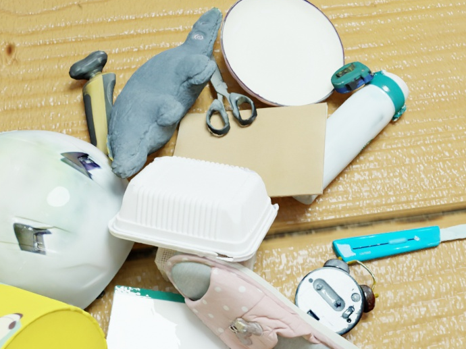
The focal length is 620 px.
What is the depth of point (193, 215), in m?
0.684
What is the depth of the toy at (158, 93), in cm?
84.3
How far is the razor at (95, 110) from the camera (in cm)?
88.3
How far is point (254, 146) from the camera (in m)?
0.818
